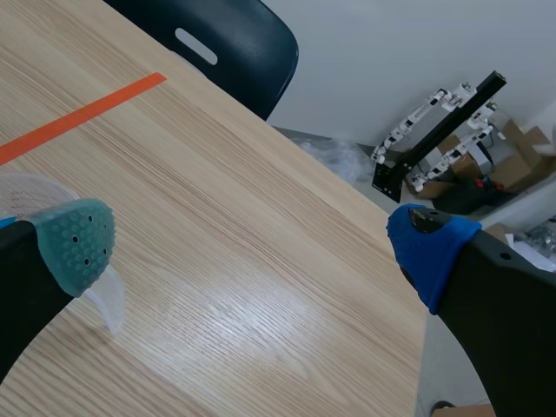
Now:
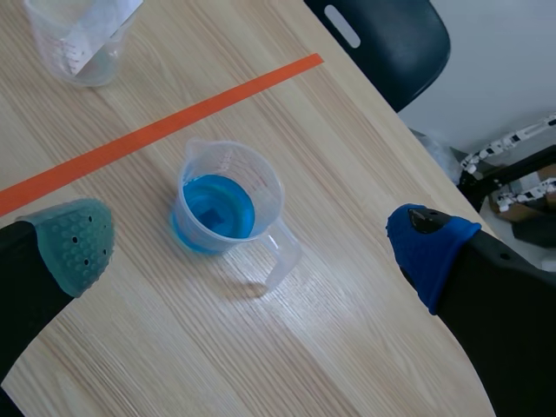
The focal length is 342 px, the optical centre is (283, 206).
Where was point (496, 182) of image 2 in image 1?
[406, 165]
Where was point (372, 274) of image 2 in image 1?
[249, 281]
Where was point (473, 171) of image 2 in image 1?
[382, 161]
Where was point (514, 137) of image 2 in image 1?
[408, 122]
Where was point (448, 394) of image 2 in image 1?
[359, 385]
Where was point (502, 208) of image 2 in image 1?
[418, 189]
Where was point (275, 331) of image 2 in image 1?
[132, 376]
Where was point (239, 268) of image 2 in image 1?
[73, 314]
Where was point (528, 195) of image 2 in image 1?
[436, 170]
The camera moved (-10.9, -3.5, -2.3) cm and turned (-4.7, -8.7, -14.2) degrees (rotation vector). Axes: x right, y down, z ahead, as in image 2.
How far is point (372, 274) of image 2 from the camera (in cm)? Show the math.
Match in image 1: (249, 281)
Lens distortion: small
Without the rotation = (249, 281) rotated by (4.7, 8.7, 14.2) degrees = (287, 248)
Disparity in x = 287 − 372 = -85 px
Pixels from centre = 287 − 283 = 4 px
Depth = (focal length × move right − pixels from centre × move ahead) / disparity = (342 × (-10.9) − 4 × (-2.3)) / (-85) = (-3727.8 − (-9.2)) / (-85) = -3718.6 / (-85) = 43.7 cm
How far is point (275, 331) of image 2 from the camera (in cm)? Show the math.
Match in image 1: (132, 376)
Lens distortion: small
Without the rotation = (132, 376) rotated by (4.7, 8.7, 14.2) degrees = (164, 302)
Disparity in x = 164 − 275 = -111 px
Pixels from centre = 164 − 283 = -119 px
Depth = (focal length × move right − pixels from centre × move ahead) / disparity = (342 × (-10.9) − (-119) × (-2.3)) / (-111) = (-3727.8 − 273.7) / (-111) = -4001.5 / (-111) = 36.0 cm
